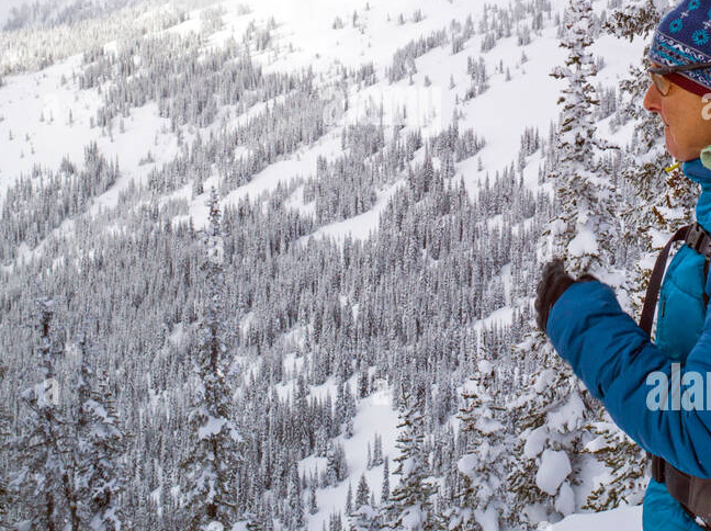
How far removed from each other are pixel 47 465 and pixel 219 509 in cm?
885

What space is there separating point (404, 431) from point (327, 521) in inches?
1875

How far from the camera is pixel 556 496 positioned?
1737 cm

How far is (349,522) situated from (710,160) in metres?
73.1

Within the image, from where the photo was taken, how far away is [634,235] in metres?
13.5

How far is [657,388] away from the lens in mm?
1955

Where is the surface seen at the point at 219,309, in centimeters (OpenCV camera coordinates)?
(-487, 148, 2646)

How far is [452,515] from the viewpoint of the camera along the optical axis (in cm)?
2434

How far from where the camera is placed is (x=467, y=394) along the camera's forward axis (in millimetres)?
21609

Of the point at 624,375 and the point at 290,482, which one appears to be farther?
the point at 290,482

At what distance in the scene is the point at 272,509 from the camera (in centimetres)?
7739

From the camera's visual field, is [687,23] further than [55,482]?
No

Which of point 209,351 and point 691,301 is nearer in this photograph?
point 691,301

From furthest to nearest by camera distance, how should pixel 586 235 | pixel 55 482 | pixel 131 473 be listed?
pixel 131 473, pixel 55 482, pixel 586 235

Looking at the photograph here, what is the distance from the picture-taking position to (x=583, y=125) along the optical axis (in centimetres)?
1550

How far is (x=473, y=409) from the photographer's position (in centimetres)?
2227

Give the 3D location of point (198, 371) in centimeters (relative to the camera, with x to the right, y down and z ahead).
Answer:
(-596, 388, 2829)

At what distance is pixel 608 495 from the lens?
45.2 ft

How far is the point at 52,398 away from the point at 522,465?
71.8 ft

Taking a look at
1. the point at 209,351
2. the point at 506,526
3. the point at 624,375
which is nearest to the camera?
the point at 624,375

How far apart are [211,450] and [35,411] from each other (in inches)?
369

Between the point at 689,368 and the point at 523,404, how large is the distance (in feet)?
57.7

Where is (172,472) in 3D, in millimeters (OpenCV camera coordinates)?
(-19780, 22032, 82669)
